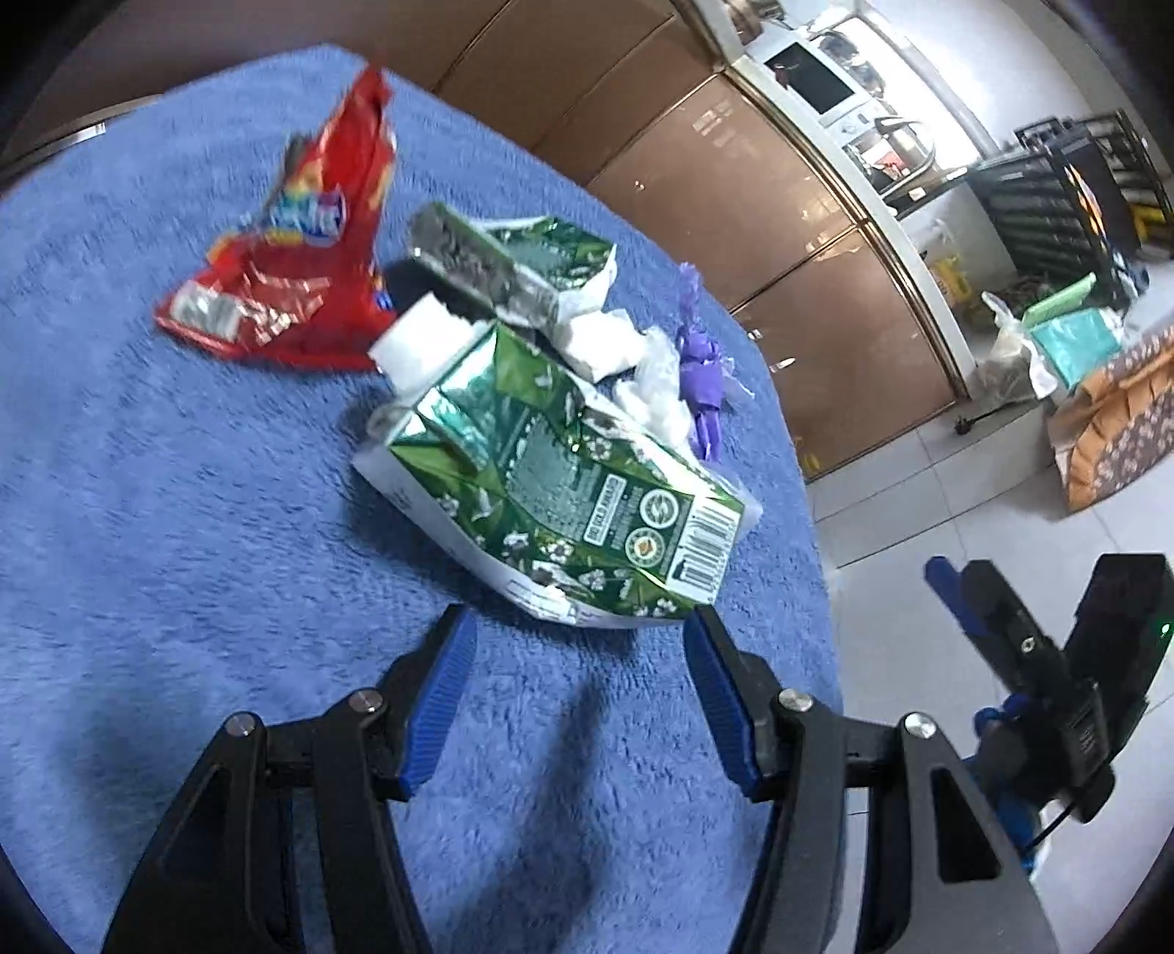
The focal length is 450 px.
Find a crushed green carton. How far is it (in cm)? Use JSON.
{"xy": [515, 465], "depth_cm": 11.5}
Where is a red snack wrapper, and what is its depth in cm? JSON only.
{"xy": [291, 289], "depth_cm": 9.4}
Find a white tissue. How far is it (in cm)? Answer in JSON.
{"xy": [596, 346], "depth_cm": 21.2}
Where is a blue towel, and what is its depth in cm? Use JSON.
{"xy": [197, 555], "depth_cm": 7.9}
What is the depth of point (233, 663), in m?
0.076
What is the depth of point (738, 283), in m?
0.849
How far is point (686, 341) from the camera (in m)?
0.259
